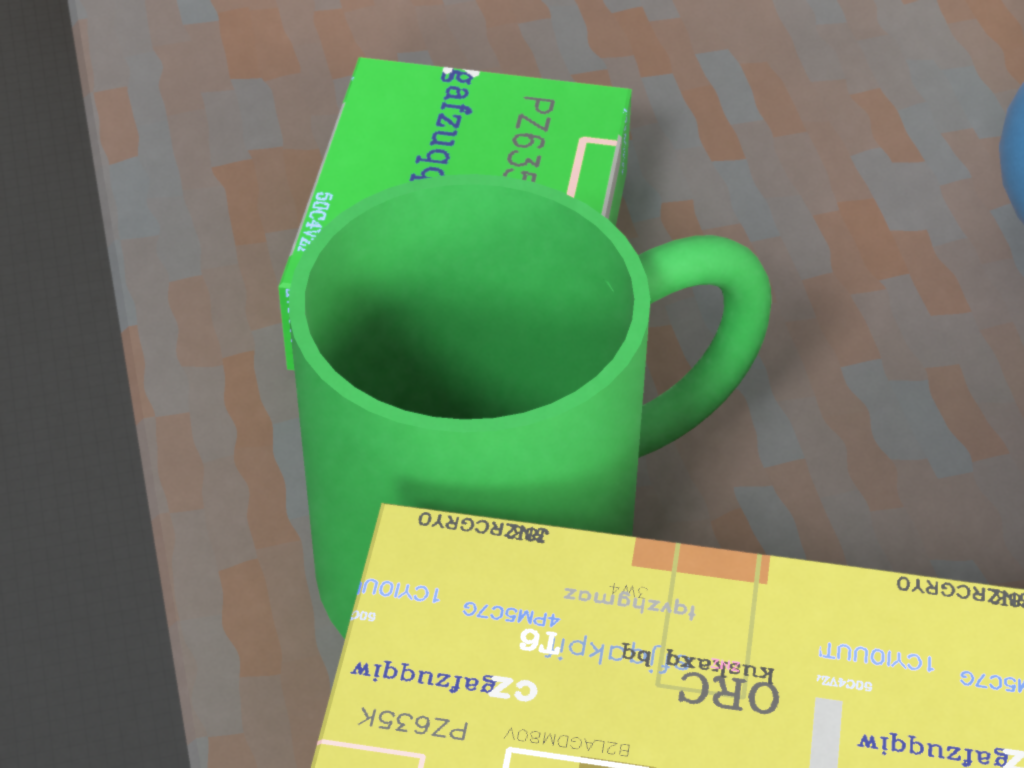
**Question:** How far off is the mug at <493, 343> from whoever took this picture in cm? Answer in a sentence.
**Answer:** The depth is 45.5 cm.

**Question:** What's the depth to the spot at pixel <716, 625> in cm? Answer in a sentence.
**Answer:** Its depth is about 36.0 cm.

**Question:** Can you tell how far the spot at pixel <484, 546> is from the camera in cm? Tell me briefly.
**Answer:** 37.1 cm from the camera.

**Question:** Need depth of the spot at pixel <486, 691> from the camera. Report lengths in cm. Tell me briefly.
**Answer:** Roughly 35.1 cm.

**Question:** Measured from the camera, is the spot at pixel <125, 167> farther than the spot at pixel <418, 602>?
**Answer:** Yes.

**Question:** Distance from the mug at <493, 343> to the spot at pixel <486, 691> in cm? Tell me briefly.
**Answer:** Best guess: 11.9 cm.

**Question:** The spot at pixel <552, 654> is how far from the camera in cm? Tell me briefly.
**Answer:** 35.6 cm.

